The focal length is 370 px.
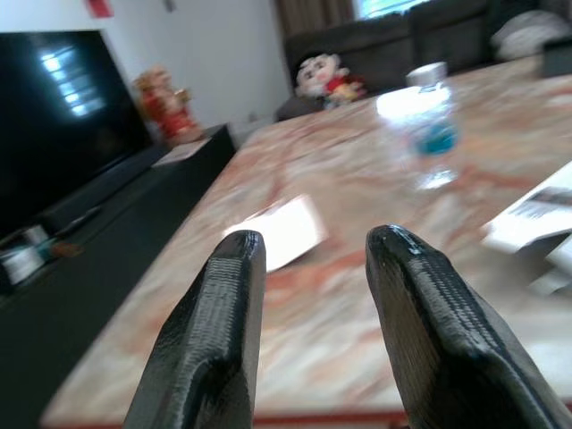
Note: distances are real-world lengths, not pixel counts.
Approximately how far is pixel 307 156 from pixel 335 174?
13.6 cm

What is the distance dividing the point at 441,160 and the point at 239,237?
1.267 feet

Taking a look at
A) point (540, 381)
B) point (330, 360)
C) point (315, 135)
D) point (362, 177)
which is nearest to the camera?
point (540, 381)

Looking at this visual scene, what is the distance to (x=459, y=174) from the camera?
453 mm

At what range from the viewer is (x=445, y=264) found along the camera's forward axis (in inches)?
2.79

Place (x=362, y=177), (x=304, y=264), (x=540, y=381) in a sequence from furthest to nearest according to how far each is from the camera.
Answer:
1. (x=362, y=177)
2. (x=304, y=264)
3. (x=540, y=381)

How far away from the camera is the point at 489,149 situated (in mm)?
491

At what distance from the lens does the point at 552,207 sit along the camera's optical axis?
0.29 meters

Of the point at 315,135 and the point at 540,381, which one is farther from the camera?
the point at 315,135

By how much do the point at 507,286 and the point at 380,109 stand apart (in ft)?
2.13

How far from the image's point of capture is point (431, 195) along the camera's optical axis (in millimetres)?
428

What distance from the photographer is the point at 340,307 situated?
1.013 ft

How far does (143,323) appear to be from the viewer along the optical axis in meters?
0.38

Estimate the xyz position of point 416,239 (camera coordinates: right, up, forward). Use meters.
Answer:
(0.029, -0.007, 0.083)

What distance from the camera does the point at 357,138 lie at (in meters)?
0.70

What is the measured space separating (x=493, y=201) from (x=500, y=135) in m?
0.20

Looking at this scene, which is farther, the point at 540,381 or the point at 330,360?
the point at 330,360

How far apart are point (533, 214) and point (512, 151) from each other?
21.2cm

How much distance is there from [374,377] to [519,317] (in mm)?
108

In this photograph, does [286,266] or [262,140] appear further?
[262,140]

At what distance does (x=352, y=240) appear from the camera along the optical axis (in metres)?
0.39

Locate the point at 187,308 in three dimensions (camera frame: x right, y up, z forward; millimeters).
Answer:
(-18, -17, 64)

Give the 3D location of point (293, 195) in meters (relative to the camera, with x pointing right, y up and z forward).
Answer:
(0.006, 0.024, 0.551)
